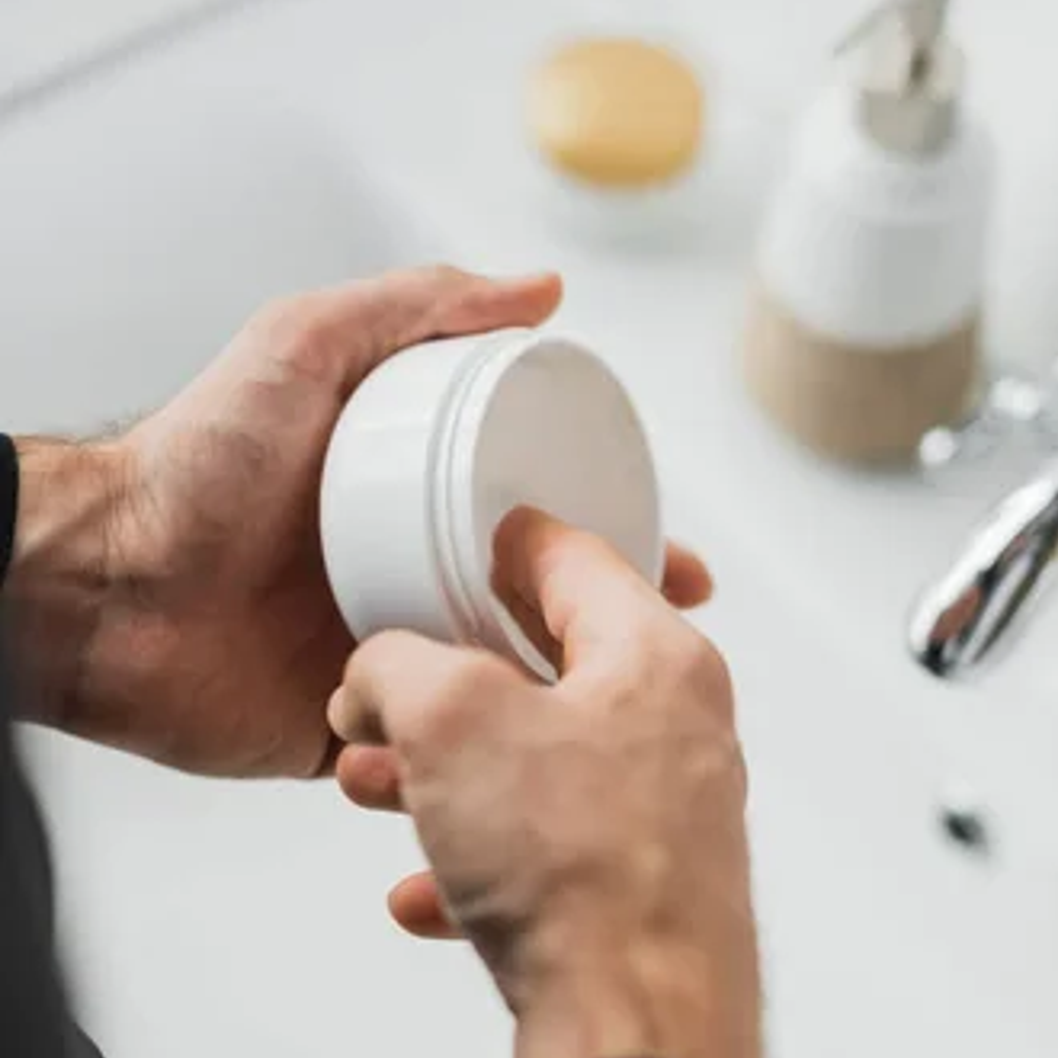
depth reading for the white cosmetic jar at (x=472, y=476) - 33.9 inches.
measured distance point (x=581, y=799) to the round soap at (x=617, y=113) - 17.6 inches.
estimated depth of the soap dispenser at (x=880, y=238) - 41.1 inches.
the dispenser nozzle at (x=912, y=52) distance to camera - 40.0 inches.
the round soap at (x=617, y=113) depth from viewpoint - 46.0 inches.
estimated depth of point (x=867, y=633) - 43.1 inches.
further back: point (x=581, y=799) or point (x=306, y=639) - Point (x=306, y=639).
lens-to-point (x=892, y=91) distance - 40.3 inches.
